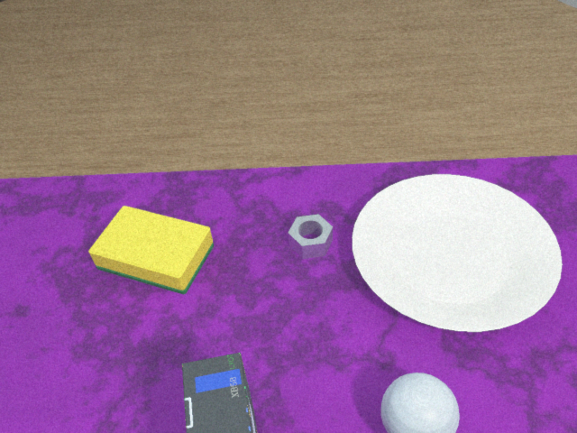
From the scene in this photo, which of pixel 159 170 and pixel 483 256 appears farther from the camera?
pixel 159 170

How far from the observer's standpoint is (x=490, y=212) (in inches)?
22.97

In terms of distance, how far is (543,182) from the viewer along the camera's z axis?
62.3 cm

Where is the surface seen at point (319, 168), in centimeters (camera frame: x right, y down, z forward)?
(3.5, -5.5, 65.9)

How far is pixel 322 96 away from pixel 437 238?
1.78 meters

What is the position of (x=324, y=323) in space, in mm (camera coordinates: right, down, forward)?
(32, 96, 519)

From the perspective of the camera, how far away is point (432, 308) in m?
0.51

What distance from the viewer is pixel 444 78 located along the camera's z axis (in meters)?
2.31

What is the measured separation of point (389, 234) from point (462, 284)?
8.7cm

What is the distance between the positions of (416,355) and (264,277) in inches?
6.26

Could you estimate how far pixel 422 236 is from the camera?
22.68 inches

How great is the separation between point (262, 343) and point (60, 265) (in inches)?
8.99

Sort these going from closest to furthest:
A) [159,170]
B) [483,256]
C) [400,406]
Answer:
[400,406] < [483,256] < [159,170]

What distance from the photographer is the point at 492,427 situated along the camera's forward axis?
17.61 inches

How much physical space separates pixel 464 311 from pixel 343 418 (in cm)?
14.4

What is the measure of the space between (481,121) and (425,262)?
1716 mm

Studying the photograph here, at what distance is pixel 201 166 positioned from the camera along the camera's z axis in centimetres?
204.3

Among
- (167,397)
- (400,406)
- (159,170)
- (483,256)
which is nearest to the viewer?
(400,406)

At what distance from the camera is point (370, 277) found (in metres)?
0.53

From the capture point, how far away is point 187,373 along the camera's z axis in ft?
1.29

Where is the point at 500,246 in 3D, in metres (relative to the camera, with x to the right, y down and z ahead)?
(0.206, 0.029, 0.562)

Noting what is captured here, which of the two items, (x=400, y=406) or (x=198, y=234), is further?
(x=198, y=234)

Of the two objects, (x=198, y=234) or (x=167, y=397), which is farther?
(x=198, y=234)
